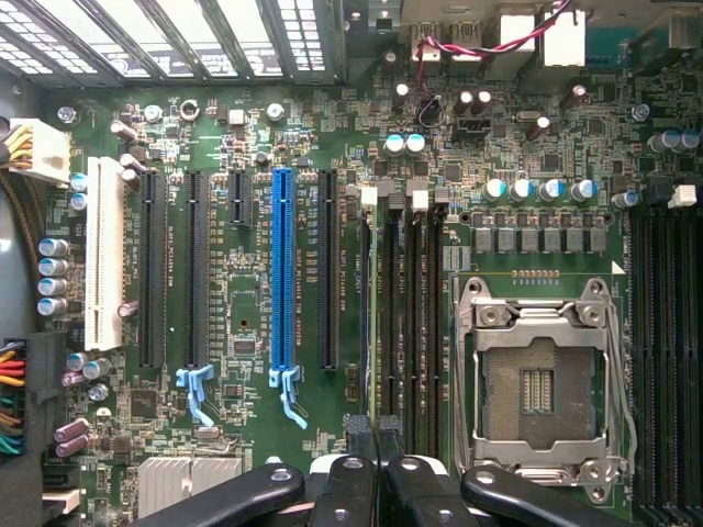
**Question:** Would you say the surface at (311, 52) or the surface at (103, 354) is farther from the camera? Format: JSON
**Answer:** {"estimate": "surface at (103, 354)"}

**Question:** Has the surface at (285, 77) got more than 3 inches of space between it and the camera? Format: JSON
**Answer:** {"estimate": true}

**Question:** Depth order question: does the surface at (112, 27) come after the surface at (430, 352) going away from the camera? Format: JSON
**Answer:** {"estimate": false}

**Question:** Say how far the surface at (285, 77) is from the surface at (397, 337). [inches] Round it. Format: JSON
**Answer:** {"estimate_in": 5}

